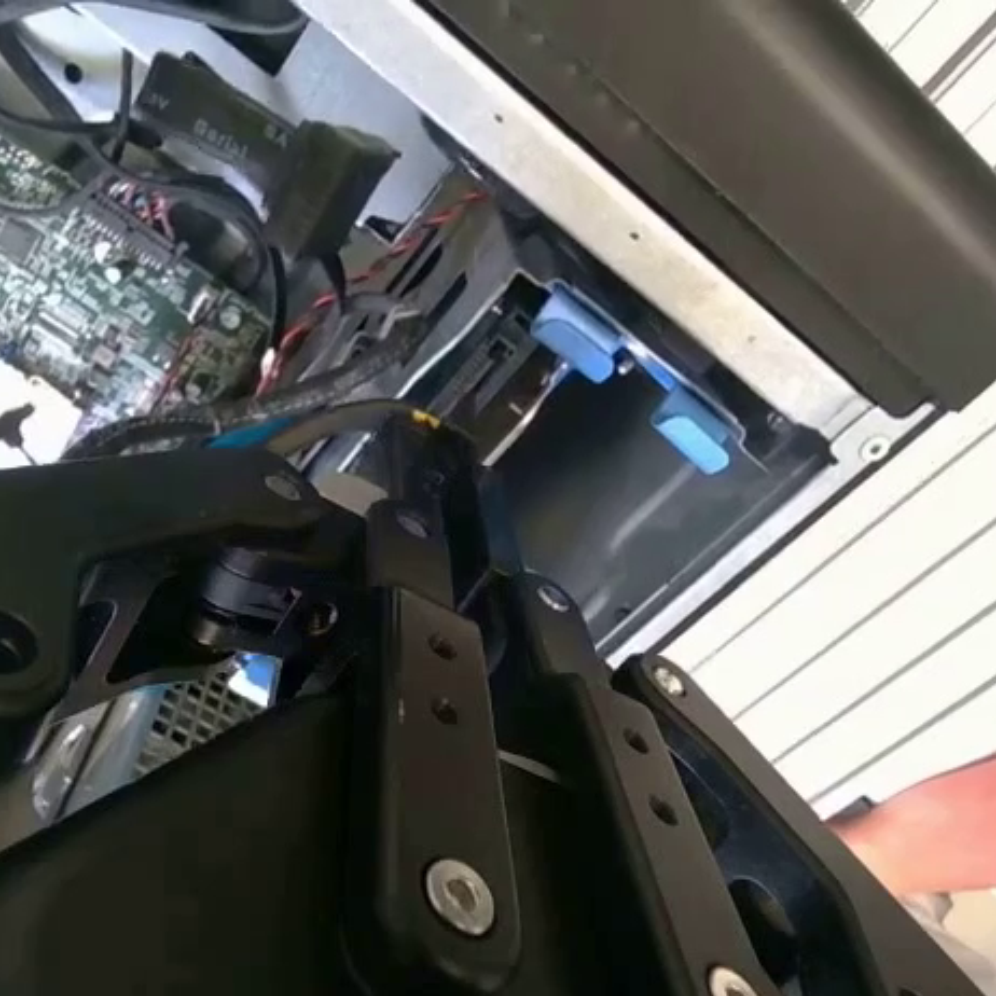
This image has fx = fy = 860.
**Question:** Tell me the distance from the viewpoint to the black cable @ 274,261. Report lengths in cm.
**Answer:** 29 cm.

